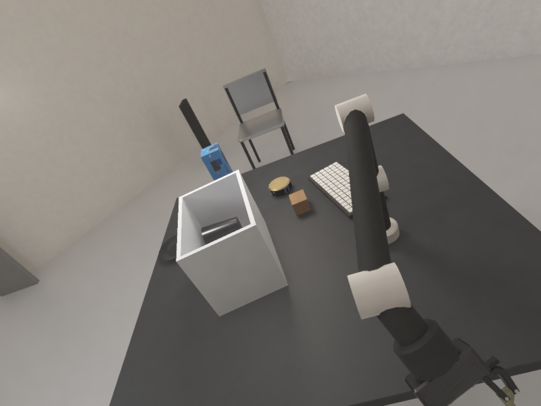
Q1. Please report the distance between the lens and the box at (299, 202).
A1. 104.6 centimeters.

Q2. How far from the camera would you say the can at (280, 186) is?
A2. 118.5 centimeters.

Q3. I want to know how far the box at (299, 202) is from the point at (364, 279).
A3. 63.2 centimeters.

